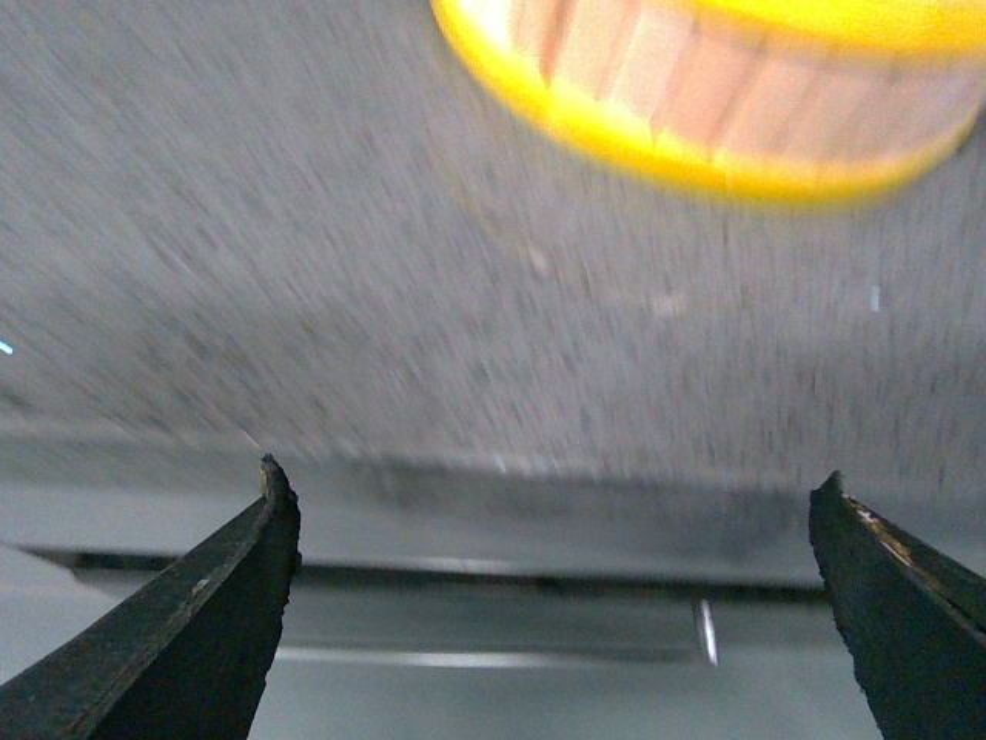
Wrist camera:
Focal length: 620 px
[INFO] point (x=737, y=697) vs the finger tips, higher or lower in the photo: lower
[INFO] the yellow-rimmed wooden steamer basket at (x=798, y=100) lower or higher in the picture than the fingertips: higher
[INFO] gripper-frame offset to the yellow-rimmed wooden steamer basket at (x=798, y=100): right 74 mm, up 52 mm, forward 102 mm
